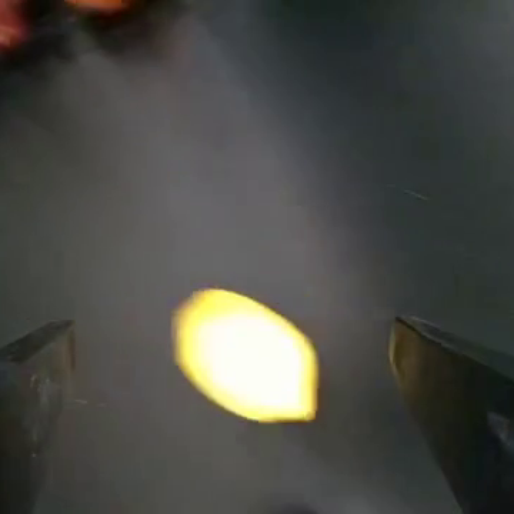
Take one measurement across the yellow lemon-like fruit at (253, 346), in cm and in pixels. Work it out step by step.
Actual size ≈ 5.0 cm
Edges: (223, 407), (272, 310)
Size in pixels = √((272 - 223)² + (407 - 310)²) = 109 px
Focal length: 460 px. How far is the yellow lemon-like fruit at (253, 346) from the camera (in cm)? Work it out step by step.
Distance = focal length · actual size / size in pixels = 460 · 5.0 / 109 = 21.1 cm
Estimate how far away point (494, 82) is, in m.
0.24
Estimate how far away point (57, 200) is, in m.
0.31
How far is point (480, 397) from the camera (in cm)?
7.8
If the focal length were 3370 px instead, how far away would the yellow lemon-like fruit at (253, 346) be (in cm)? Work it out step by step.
Distance = focal length · actual size / size in pixels = 3370 · 5.0 / 109 = 154.6 cm
